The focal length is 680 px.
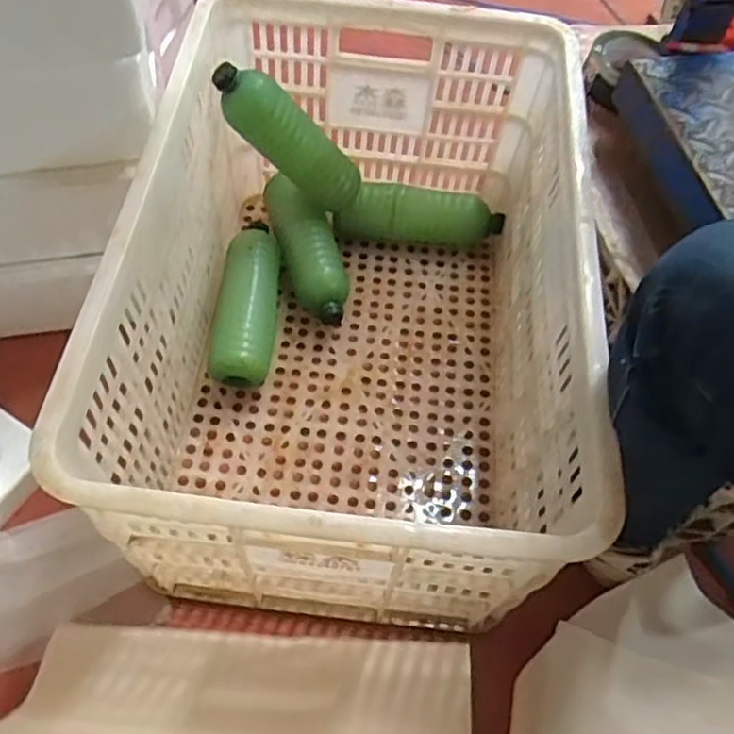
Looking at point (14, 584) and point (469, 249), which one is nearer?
point (14, 584)

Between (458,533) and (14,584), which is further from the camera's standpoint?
(14,584)

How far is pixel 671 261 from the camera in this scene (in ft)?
1.327

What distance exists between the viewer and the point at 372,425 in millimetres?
827

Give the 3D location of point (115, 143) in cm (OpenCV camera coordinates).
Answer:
(-25.3, -22.5, 68.1)

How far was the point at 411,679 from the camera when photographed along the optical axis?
1.960 feet

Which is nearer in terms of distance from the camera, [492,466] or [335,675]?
[335,675]

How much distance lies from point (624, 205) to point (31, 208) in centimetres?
66.3

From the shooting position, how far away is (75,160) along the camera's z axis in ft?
2.263

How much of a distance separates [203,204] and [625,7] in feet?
3.527

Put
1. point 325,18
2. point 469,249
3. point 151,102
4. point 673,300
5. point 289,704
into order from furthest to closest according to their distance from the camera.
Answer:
point 469,249
point 325,18
point 151,102
point 289,704
point 673,300

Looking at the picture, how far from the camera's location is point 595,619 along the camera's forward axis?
717mm

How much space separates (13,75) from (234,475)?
461 millimetres

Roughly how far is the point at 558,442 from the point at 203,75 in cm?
52.0

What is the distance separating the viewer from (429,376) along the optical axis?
34.24 inches

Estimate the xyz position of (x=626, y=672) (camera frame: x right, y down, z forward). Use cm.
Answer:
(26.4, 31.0, 69.9)

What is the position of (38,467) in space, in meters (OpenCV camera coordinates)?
(-0.226, 0.069, 0.463)

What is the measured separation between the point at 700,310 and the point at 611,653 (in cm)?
46.1

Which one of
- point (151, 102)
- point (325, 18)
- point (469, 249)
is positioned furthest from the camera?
point (469, 249)

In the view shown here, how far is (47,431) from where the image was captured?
47.5cm

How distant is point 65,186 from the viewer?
707 millimetres

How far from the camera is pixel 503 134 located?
2.897 feet

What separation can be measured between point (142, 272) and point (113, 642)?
1.145ft
